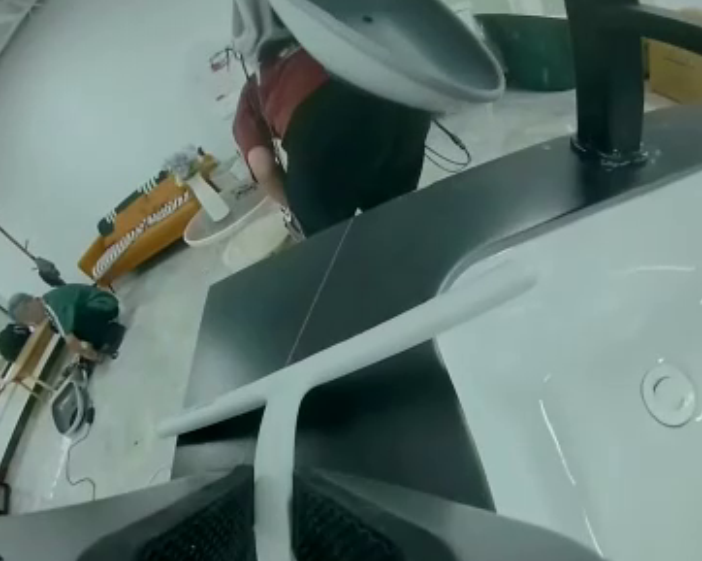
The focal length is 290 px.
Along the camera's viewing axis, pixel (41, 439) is 1.32 meters out.
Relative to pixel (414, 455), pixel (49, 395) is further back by 1.56 meters.
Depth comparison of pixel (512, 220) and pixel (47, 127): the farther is pixel (47, 127).
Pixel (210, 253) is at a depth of 2.22 meters.
